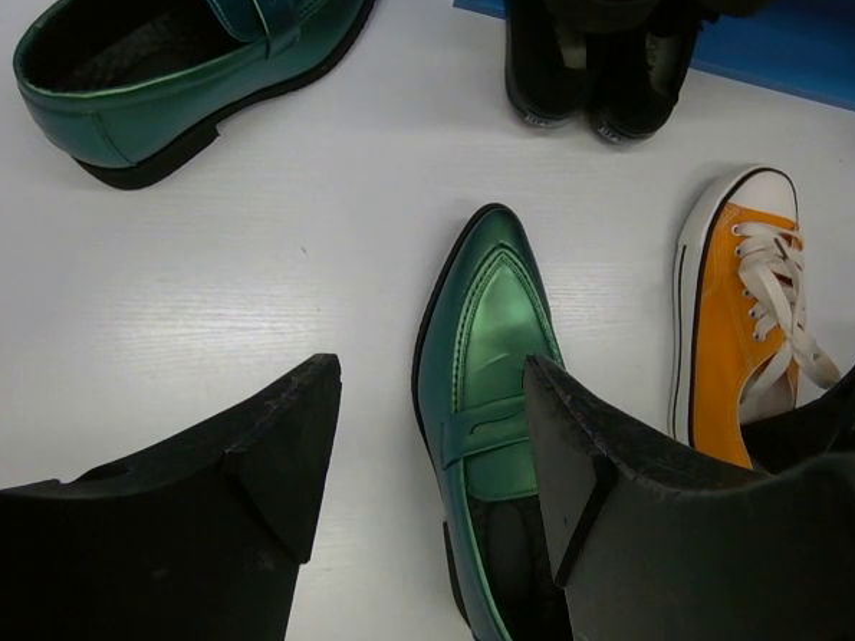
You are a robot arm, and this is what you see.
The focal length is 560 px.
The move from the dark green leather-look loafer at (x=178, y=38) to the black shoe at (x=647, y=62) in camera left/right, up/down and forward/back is 31 cm right, 0 cm down and 3 cm forward.
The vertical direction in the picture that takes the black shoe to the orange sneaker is down.
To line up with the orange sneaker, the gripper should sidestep right.
